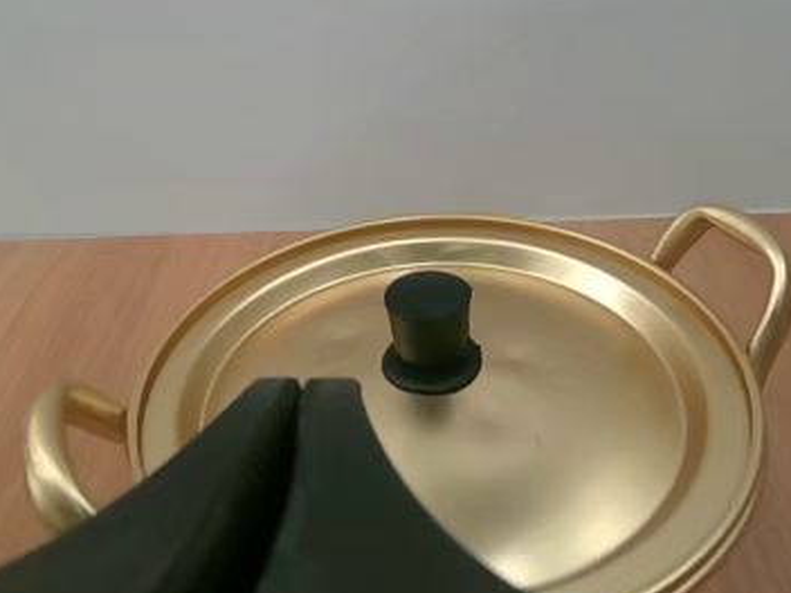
The width across the black knob near <432, 358> works out to 2 cm.
From the black knob near <432, 358> to the lid near <560, 398> it is 3 cm.
By my estimate, the lid near <560, 398> is 23 cm from the camera.
The black knob near <432, 358> has a depth from the camera of 23 cm.
Tip to tip, the black knob near <432, 358> measures about 3 cm.
